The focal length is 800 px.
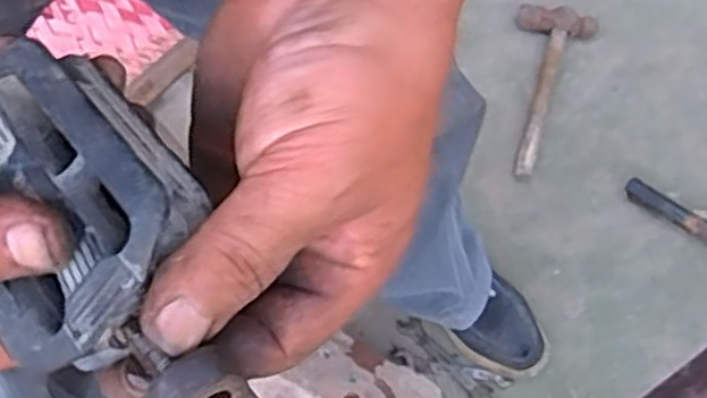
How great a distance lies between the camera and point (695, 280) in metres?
0.981

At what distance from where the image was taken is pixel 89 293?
0.737 feet

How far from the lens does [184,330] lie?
212 millimetres

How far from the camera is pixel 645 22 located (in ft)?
3.944

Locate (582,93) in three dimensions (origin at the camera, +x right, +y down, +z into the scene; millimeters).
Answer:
(349, -160, 1182)

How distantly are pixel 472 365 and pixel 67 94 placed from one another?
80.0 cm

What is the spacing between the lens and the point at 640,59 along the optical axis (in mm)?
1177

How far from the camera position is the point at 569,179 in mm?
1110

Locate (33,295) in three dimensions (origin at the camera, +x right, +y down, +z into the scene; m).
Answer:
(-0.092, 0.028, 0.244)

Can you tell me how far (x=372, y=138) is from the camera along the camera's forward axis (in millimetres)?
218

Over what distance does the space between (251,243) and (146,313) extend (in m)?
0.032

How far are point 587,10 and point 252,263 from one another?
3.773 feet

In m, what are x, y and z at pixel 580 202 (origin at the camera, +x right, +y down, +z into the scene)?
(0.319, 0.005, 1.087)

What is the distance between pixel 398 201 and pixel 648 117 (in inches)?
38.99

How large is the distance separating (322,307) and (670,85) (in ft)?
3.395

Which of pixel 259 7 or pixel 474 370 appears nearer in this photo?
pixel 259 7

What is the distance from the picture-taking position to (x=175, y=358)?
21.1 centimetres

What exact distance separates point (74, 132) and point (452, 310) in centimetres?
72.3

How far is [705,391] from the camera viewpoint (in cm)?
38.7
